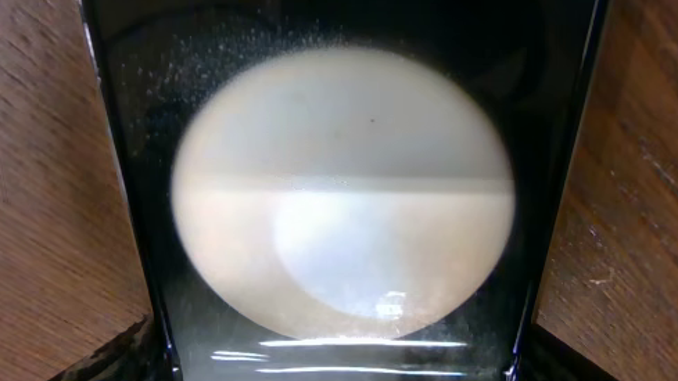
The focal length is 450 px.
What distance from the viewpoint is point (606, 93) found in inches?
2.87

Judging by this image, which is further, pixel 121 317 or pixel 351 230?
pixel 121 317

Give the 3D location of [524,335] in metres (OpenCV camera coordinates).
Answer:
(0.037, 0.029, 0.088)

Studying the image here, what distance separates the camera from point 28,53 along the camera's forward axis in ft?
0.241

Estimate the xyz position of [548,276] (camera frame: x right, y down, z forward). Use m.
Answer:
(0.042, 0.017, 0.089)

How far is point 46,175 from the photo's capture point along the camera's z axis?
83mm

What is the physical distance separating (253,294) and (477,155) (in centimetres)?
4.7

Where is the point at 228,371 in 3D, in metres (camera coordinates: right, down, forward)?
(-0.023, 0.038, 0.095)

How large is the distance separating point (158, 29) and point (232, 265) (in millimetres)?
41

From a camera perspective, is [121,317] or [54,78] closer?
[54,78]

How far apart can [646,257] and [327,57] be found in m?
0.073

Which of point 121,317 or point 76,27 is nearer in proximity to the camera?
point 76,27

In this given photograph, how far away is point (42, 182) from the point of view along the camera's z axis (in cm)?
8.4

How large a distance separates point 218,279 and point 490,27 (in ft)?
0.207

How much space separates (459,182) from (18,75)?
7.5cm

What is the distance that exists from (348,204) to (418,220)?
0.48 inches

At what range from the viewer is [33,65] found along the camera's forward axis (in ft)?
0.244

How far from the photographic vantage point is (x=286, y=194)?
0.245ft

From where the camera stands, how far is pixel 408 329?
0.285 ft

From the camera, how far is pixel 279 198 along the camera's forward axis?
7.5cm

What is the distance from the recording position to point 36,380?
0.350ft
